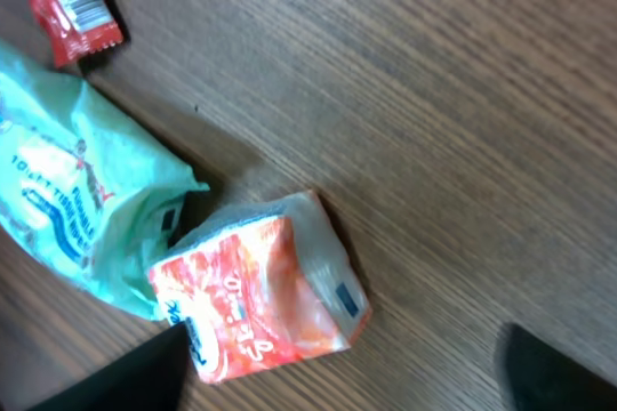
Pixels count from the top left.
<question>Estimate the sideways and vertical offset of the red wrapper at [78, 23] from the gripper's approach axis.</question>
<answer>104 mm left; 76 mm up.</answer>
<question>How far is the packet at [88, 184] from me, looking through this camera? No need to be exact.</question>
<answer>Roughly 131 mm.</answer>
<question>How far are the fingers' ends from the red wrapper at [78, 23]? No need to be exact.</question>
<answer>Roughly 154 mm.</answer>
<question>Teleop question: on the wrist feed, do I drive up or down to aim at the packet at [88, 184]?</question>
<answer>Up.</answer>
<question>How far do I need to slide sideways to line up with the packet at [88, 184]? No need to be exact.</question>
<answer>93 mm left.</answer>
